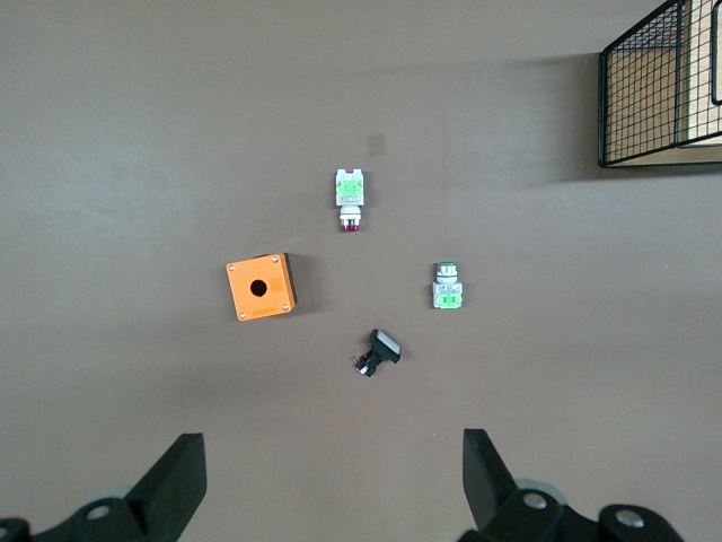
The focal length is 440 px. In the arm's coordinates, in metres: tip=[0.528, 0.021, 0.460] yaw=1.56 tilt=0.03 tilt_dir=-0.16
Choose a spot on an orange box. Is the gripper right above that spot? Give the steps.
Orange box: pixel (262, 282)
Going straight down, the gripper lands at: (359, 281)
Gap right in the image: about -0.125 m
Gap up in the image: about 0.008 m
Image right, in the arm's axes = (cos(yaw), sin(yaw)) = (cos(1.56), sin(1.56)) = (0.011, 1.000)
Image up, in the arm's axes = (-sin(yaw), cos(yaw)) = (-1.000, 0.011)
Move = gap right * image right + gap up * image up = -0.125 * (0.011, 1.000) + 0.008 * (-1.000, 0.011) = (-0.009, -0.125) m
Goal = tip + move = (0.528, 0.021) + (-0.009, -0.125) = (0.519, -0.104) m
Distance to move = sqrt((-0.009)^2 + (-0.125)^2) = 0.125 m
Lined up (within 0.02 m)? 0.125 >= 0.02, so no
